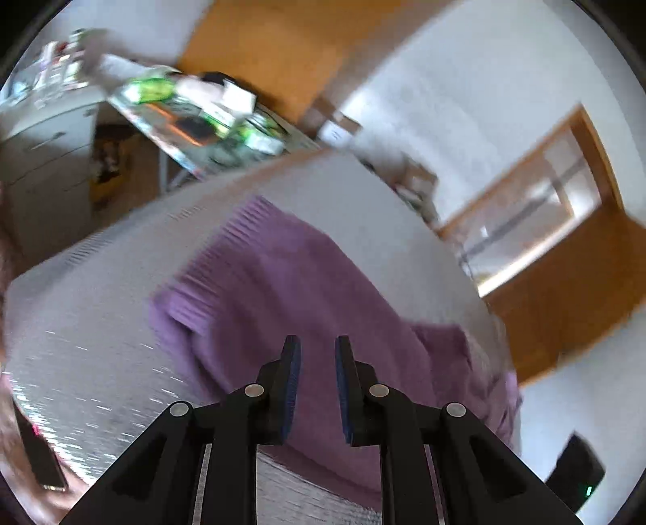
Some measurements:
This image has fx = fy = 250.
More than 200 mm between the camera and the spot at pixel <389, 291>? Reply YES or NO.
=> YES
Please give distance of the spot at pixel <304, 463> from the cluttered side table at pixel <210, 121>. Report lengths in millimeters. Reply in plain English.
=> I get 675 mm.
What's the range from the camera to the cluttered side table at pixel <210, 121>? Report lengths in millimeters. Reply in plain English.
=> Roughly 483 mm.
